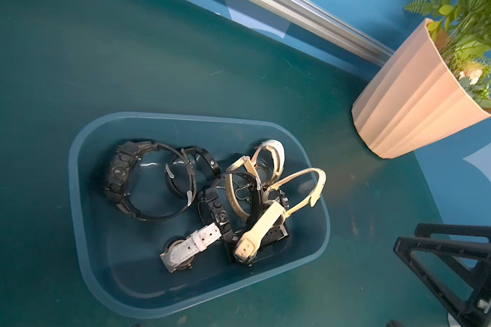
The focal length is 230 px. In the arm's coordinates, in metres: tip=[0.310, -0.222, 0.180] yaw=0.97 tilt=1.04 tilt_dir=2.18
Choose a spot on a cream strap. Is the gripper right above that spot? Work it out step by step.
Cream strap: at (310, 200)
Going straight down, the gripper lands at: (177, 318)
Offset right in the image ≈ 0.120 m
Offset up in the image ≈ 0.115 m
Image right, in the arm's axes = (cos(yaw), sin(yaw)) = (cos(0.97), sin(0.97)) = (0.565, 0.825)
Image up, in the arm's axes = (-sin(yaw), cos(yaw)) = (-0.825, 0.565)
Move = offset right * image right + offset up * image up = 0.120 * (0.565, 0.825) + 0.115 * (-0.825, 0.565) = (-0.027, 0.164) m
Goal = tip + move = (0.310, -0.222) + (-0.027, 0.164) = (0.283, -0.058) m
Length of the move = sqrt((-0.027)^2 + 0.164^2) = 0.166 m
Lined up (within 0.02 m)? 0.166 >= 0.02, so no
